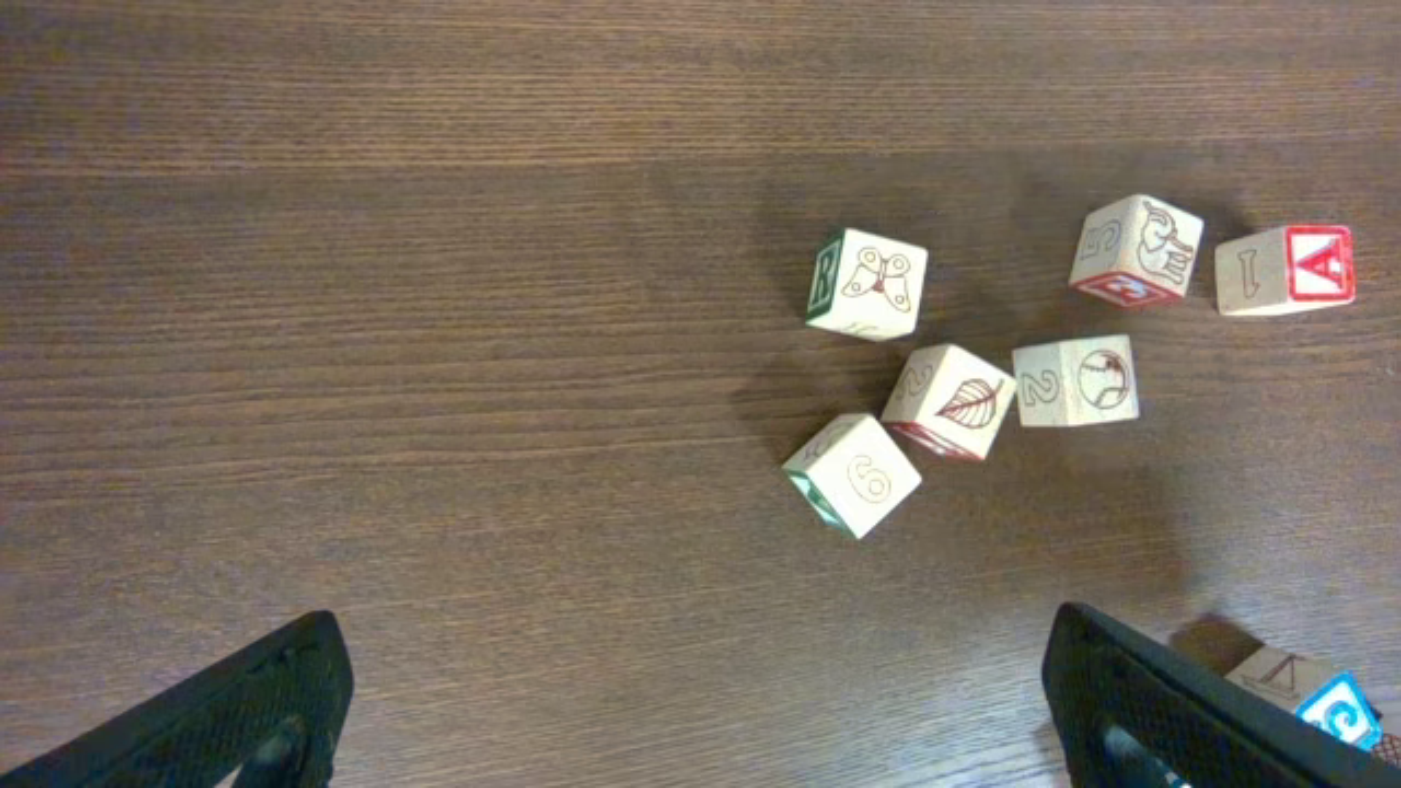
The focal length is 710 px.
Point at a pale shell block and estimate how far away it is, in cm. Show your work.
Location: (951, 397)
Endpoints: (900, 376), (999, 426)
Span in pixels = √((999 - 900)² + (426 - 376)²) = 111 px
Actual span ≈ 3.9 cm
Distance = focal length · actual span / span in pixels = 710 · 3.9 / 111 = 24.9 cm
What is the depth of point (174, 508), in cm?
23.0
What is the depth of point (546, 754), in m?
0.245
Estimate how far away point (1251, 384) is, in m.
0.300
